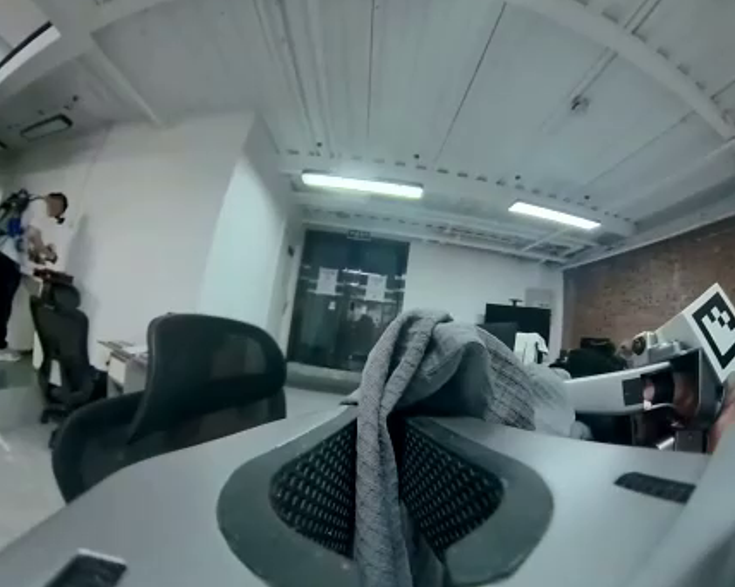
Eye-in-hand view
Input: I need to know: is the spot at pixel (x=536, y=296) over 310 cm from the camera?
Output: Yep
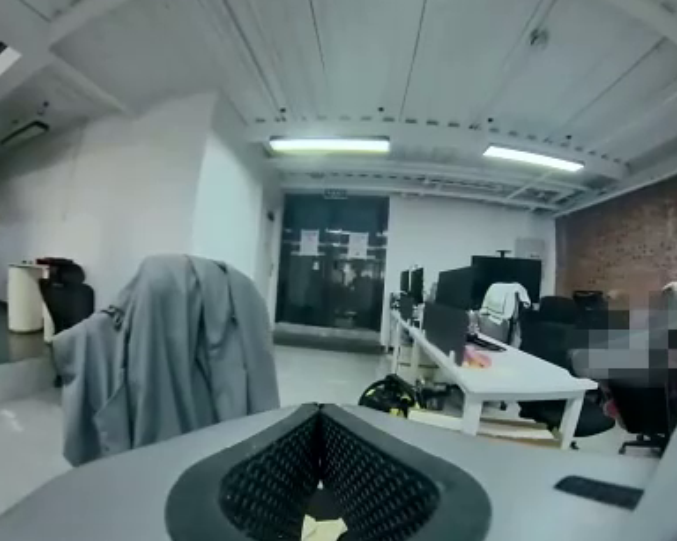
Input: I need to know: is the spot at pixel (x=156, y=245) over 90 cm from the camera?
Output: Yep
